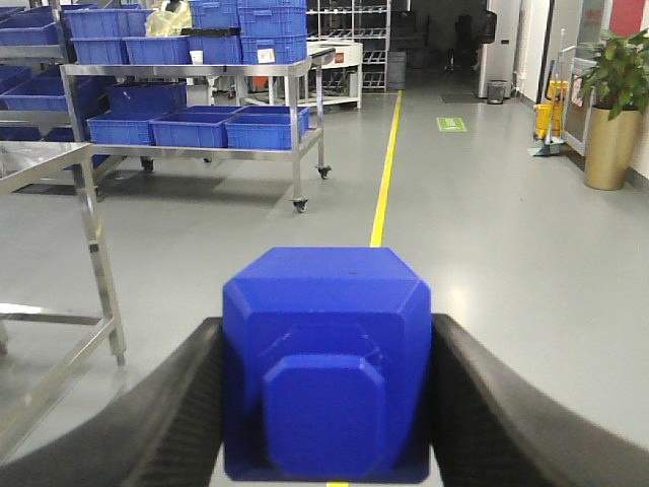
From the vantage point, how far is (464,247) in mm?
2453

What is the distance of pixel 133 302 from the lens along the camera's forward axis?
80.73 inches

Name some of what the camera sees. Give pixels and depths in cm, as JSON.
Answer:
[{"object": "blue bin", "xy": [325, 303], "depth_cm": 10.0}]

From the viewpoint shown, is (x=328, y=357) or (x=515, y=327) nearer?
(x=328, y=357)

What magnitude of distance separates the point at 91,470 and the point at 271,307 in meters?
0.043

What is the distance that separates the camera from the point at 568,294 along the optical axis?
2.054 m

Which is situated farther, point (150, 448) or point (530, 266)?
point (530, 266)

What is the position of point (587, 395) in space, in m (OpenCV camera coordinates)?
(0.789, 0.504, 1.516)

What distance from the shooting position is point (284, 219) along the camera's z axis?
2.860m

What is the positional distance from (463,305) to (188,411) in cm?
177.6

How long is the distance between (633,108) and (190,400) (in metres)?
3.760

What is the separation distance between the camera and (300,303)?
0.100 m

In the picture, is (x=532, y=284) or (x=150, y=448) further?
(x=532, y=284)

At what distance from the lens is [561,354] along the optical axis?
169.7 centimetres

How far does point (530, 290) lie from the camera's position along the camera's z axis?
2.063 m

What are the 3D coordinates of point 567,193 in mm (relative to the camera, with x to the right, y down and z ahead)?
(1521, -213, 3161)

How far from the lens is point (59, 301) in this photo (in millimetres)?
2070

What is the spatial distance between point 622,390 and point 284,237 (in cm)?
161.0
